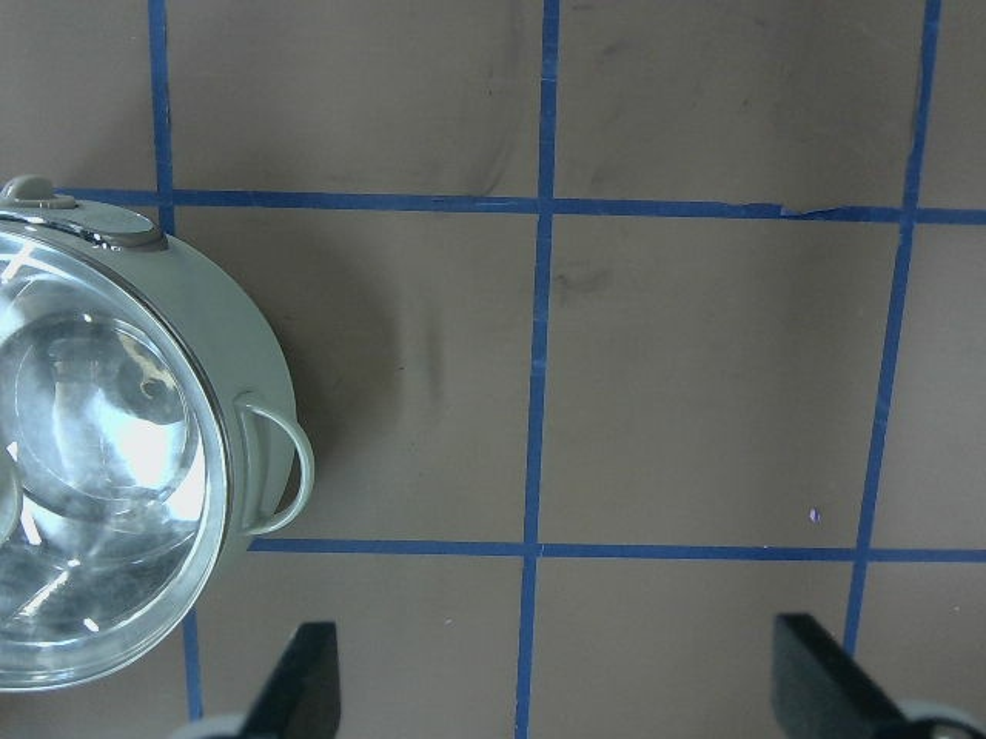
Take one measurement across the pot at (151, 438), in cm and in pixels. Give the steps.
Real size ≈ 21.9 cm
Edge pixels: (157, 228), (157, 642)
Size in the image = 642 − 228 = 414 px
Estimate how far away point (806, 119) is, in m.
0.448
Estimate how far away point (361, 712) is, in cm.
52.8
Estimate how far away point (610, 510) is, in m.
0.498
